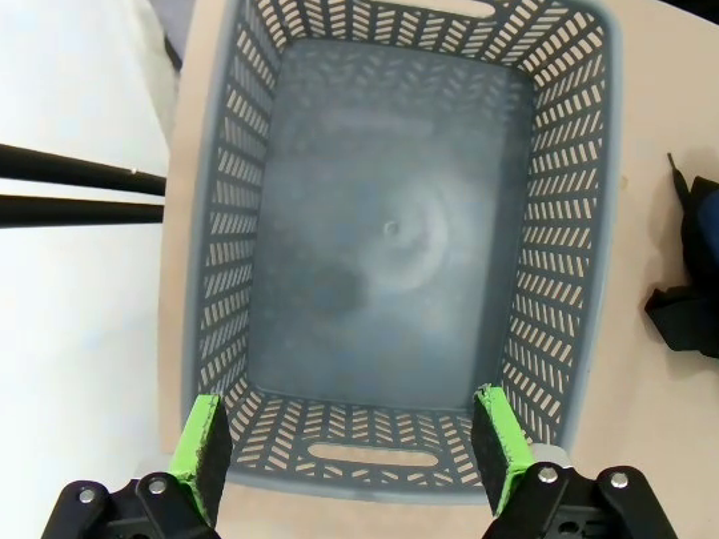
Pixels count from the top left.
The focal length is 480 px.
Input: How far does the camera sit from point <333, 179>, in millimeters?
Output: approx. 359 millimeters
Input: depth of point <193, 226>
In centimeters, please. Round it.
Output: approx. 24 centimeters
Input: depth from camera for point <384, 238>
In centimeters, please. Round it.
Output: approx. 36 centimeters
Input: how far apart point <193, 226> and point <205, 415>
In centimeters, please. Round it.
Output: approx. 14 centimeters
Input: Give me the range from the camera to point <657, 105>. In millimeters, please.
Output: approx. 358 millimeters
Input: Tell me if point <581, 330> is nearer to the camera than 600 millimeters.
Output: yes
